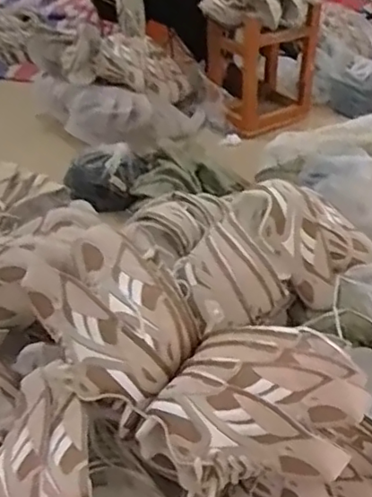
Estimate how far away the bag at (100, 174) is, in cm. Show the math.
Endpoints: (66, 172), (144, 172)
True size ~ 22.4 cm
Apparent size = 144 - 66 = 78 px
Focal length ~ 590 px
Distance = focal length * true size / apparent size = 590 * 22.4 / 78 = 169.4 cm
